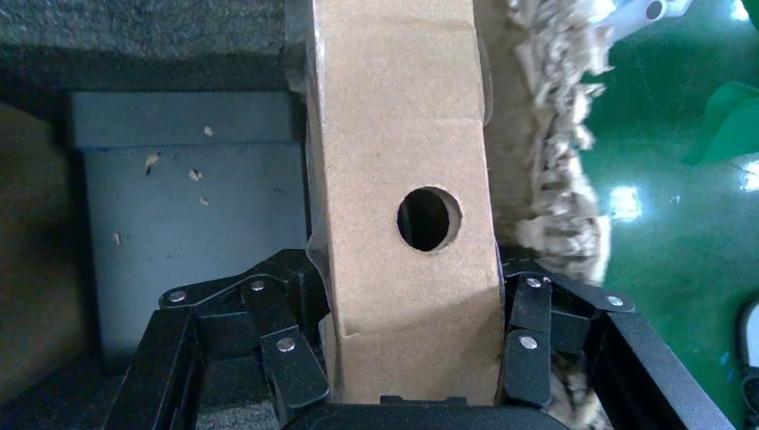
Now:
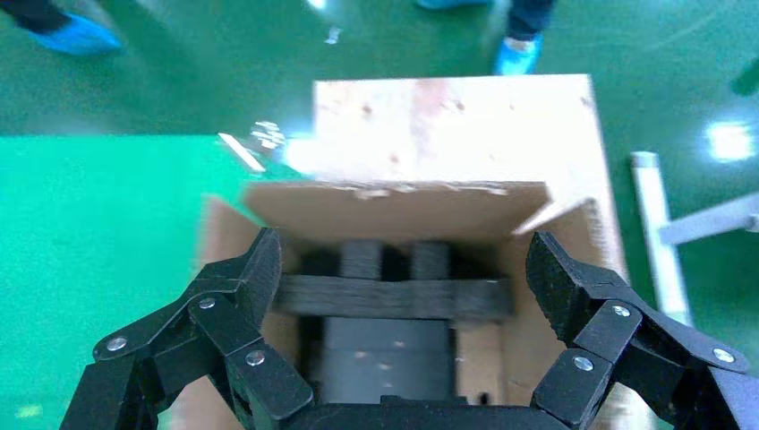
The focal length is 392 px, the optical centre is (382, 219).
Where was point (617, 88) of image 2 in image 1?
out of view
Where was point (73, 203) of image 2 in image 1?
out of view
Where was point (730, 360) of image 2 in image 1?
on the gripper
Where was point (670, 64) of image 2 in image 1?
out of view
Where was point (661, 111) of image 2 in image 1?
out of view
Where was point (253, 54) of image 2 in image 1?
out of view
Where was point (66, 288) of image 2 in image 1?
out of view
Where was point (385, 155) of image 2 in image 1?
out of view
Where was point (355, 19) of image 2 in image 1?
out of view
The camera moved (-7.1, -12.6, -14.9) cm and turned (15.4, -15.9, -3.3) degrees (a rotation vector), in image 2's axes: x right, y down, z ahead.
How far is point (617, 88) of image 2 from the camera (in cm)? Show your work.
Same point in image 1: out of view, so can't triangulate
Estimated depth ≈ 116.0 cm
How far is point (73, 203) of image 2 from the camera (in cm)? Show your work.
Same point in image 1: out of view, so can't triangulate
Estimated depth ≈ 50.7 cm
